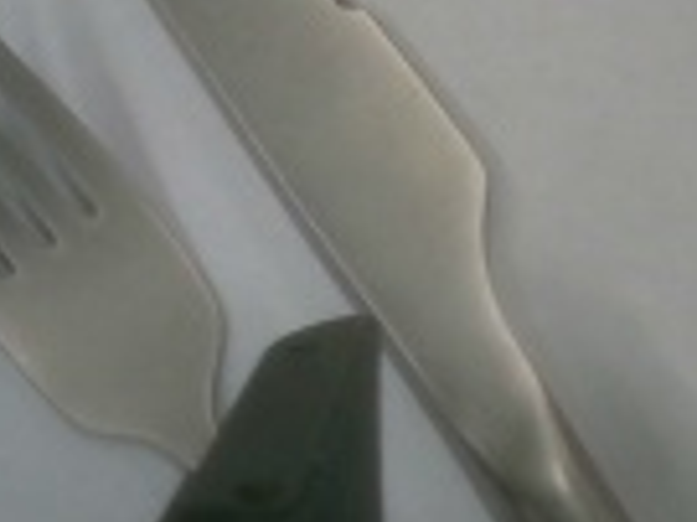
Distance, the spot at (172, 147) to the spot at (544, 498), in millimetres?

about 61 millimetres

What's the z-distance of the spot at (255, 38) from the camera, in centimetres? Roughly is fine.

about 14 centimetres

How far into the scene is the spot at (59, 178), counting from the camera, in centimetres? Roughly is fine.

about 14 centimetres

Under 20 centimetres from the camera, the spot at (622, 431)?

yes

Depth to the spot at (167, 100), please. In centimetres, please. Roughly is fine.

about 14 centimetres

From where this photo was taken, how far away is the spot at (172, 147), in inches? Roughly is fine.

about 6 inches

